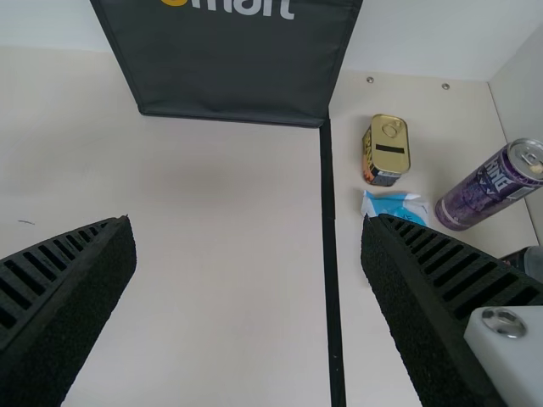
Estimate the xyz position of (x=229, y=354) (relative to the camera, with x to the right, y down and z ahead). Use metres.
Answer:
(-0.050, 0.178, 0.391)

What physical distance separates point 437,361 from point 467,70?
0.67 metres

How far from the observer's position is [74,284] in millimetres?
78

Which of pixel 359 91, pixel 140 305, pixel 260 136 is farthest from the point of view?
pixel 359 91

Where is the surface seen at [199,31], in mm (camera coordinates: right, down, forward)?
(-86, -203, 393)

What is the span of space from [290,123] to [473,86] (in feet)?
1.18

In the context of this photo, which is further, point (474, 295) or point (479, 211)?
point (479, 211)

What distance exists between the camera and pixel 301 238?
457 millimetres

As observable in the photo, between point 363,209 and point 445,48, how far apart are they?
331 mm

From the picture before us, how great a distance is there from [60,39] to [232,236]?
0.45 m

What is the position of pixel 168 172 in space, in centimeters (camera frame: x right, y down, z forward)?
(-15.1, -4.5, 48.5)

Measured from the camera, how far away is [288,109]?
0.51m

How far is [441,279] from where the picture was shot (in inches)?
3.11

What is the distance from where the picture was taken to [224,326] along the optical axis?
40.4cm

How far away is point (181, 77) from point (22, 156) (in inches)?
10.34

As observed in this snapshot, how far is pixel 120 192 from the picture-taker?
1.533 ft

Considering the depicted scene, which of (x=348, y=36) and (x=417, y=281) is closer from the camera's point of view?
(x=417, y=281)

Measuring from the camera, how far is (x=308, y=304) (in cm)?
42.1

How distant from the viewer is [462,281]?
7.6cm

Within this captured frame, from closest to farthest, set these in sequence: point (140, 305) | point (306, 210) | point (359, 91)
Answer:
point (140, 305) < point (306, 210) < point (359, 91)

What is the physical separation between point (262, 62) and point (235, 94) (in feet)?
0.24

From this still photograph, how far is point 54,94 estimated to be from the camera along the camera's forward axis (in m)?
0.53
